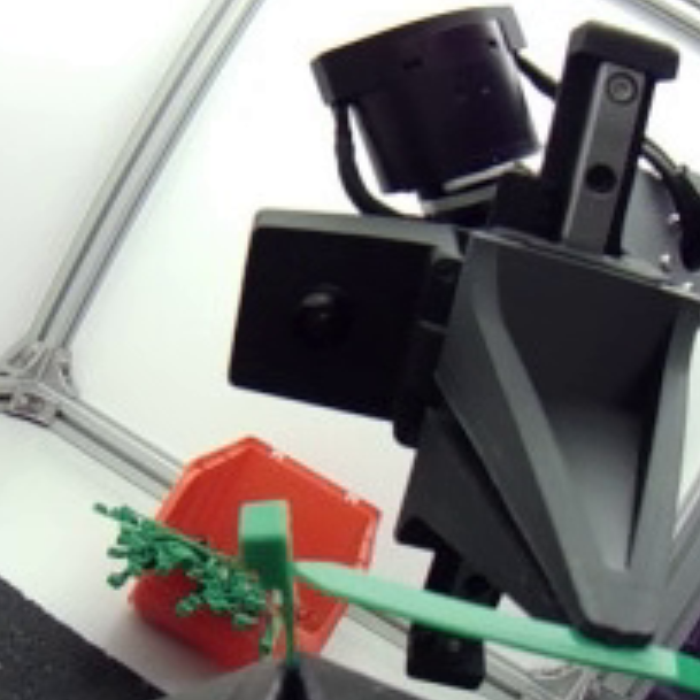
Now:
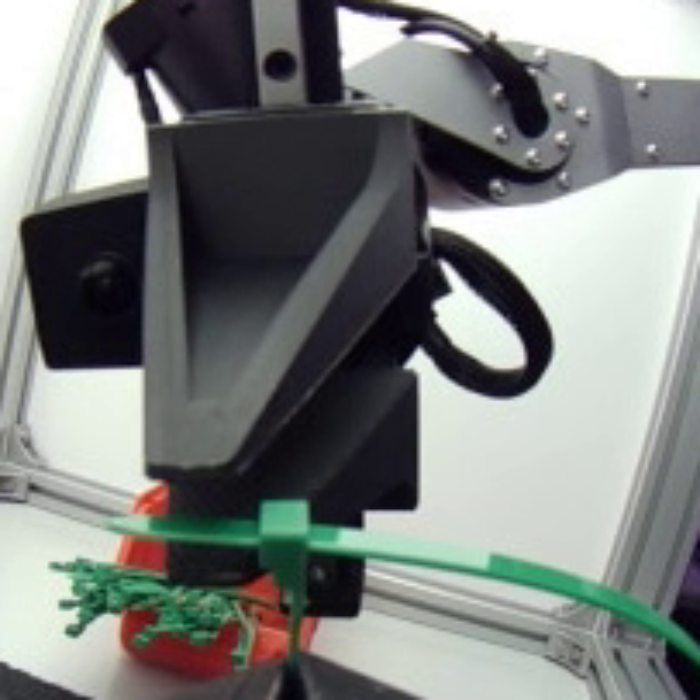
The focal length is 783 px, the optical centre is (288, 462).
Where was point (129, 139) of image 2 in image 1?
[250, 103]
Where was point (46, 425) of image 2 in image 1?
[88, 359]
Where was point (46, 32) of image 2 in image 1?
out of view
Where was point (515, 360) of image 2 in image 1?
hidden
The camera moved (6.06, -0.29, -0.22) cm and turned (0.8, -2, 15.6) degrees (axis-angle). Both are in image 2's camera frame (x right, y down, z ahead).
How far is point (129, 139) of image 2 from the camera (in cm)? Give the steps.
Same point in image 1: (250, 103)
Lens distortion: too large to triangulate
Depth by eye ≈ 82.1 cm
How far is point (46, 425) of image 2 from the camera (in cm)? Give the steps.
Same point in image 1: (88, 359)
Lens distortion: too large to triangulate
Depth by eye ≈ 89.2 cm
